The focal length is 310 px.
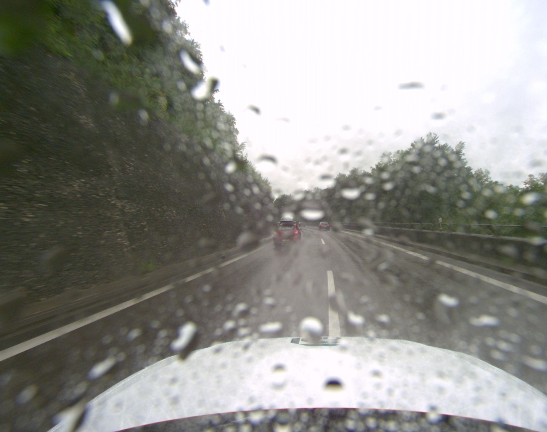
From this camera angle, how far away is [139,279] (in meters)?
8.89

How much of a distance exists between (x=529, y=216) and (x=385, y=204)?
2730 centimetres

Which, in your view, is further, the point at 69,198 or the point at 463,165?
the point at 463,165

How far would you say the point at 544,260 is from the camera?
7.14 m

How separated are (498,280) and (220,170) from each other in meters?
17.9

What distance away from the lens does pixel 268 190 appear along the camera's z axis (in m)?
49.4

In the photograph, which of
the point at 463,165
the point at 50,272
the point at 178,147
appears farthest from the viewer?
the point at 463,165

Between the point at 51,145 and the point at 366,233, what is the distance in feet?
91.8

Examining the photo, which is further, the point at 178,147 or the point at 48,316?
the point at 178,147

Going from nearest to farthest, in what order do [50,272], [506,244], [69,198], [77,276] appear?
[50,272] < [77,276] < [69,198] < [506,244]

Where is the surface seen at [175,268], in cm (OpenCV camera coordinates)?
(-309, 168, 1052)

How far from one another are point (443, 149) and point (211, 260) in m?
33.6

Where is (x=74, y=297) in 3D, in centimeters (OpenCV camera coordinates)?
(-397, 165, 685)

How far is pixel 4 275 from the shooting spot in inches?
237

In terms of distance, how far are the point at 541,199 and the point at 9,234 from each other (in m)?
23.2

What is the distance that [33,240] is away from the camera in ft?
21.9

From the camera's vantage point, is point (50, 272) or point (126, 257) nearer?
point (50, 272)

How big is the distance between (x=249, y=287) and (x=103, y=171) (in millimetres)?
5534

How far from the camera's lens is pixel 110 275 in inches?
332

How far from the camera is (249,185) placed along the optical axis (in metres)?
31.0

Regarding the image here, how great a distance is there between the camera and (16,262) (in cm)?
629

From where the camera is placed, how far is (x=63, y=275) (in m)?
7.11

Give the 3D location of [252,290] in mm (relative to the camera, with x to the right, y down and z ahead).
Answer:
(-419, 1617, 6875)
